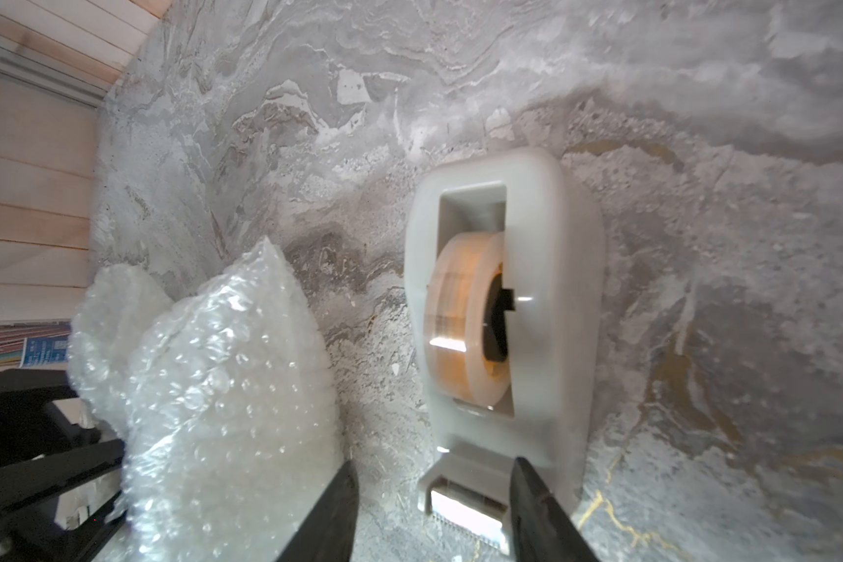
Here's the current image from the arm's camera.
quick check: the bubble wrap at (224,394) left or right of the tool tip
Left.
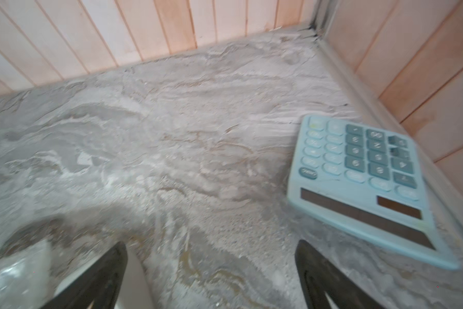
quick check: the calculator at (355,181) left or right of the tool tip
Right.
